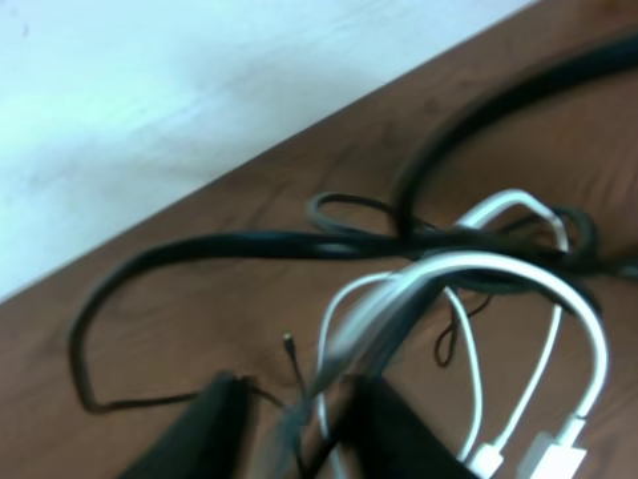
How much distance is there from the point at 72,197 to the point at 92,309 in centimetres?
14.5

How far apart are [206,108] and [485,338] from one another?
0.426 metres

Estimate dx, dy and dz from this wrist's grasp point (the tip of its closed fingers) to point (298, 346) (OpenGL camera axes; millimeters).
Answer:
(-20, -92, -413)

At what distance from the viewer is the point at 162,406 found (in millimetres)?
481

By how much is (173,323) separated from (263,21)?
1.206 ft

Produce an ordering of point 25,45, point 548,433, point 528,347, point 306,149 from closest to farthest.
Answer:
point 25,45, point 548,433, point 528,347, point 306,149

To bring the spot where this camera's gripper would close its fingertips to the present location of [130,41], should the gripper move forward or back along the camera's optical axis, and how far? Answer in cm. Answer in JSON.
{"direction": "forward", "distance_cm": 30.4}

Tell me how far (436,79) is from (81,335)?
63.5 cm

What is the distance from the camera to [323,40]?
54.6 centimetres

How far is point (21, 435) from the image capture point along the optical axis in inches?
18.46

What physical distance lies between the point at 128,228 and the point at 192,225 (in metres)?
0.090

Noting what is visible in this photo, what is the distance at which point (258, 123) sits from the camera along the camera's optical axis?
0.587 meters

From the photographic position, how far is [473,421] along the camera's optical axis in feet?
1.527

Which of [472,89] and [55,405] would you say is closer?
[55,405]

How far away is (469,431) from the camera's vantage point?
46.1 centimetres

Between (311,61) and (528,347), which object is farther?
(311,61)

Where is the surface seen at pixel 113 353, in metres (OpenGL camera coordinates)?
(-0.249, -0.138, -0.510)

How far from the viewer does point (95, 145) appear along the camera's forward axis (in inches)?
18.03

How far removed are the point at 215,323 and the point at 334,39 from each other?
390 mm

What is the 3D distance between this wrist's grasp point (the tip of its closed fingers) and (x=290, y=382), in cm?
41.6

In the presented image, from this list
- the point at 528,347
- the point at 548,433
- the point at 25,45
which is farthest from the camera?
the point at 528,347

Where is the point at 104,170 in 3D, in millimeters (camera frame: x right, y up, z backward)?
(-251, 80, -491)

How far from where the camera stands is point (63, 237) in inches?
20.73

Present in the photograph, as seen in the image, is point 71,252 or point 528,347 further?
point 71,252

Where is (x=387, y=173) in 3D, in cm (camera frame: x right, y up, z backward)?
(9.6, 9.3, -61.6)

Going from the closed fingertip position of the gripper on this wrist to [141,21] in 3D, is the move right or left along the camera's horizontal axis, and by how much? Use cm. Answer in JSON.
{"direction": "left", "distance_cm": 16.0}

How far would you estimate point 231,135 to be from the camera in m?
0.575
